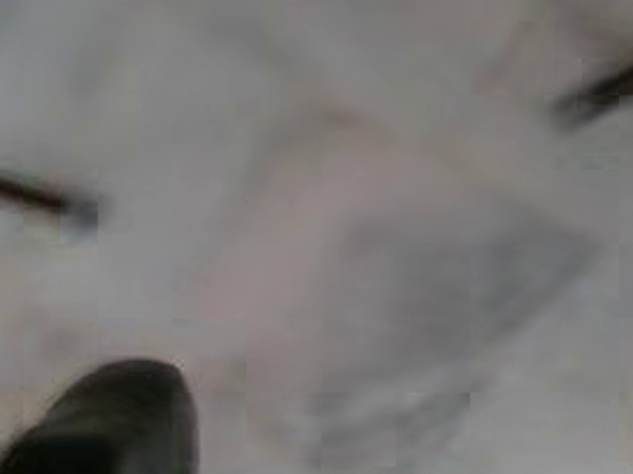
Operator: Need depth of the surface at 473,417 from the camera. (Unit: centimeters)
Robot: Roughly 65.7 centimeters from the viewpoint.
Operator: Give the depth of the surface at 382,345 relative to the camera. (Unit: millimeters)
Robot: It's 686 millimeters away.
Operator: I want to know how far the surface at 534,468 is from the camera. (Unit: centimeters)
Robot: About 64.0 centimeters.
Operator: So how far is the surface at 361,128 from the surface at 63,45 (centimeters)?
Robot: It comes to 26.4 centimeters.
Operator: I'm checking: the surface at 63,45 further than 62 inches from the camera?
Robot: Nope
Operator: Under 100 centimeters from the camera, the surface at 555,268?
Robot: Yep
